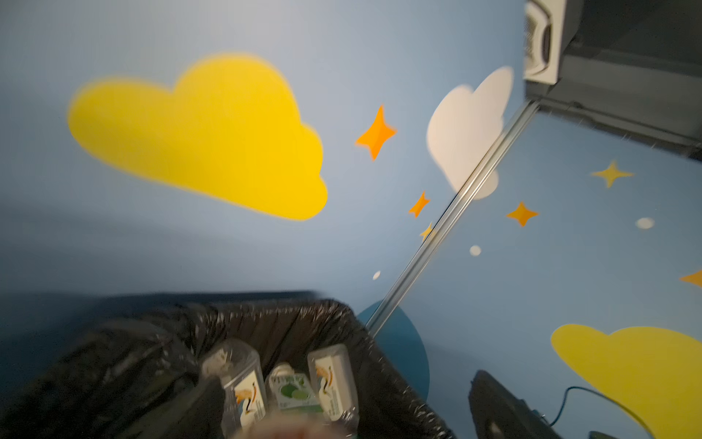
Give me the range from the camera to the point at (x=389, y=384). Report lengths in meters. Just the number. 0.370
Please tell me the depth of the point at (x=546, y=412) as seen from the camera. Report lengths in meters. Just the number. 0.553
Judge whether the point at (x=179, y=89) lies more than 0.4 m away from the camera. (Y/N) N
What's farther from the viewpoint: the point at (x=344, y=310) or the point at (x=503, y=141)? point at (x=503, y=141)
